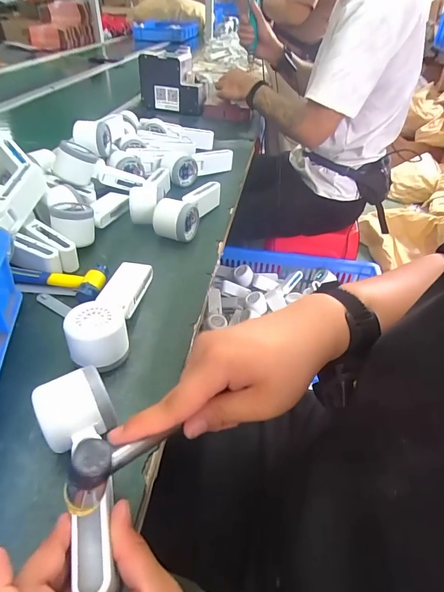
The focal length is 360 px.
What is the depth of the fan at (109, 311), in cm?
40.2
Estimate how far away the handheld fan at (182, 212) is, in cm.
58.4
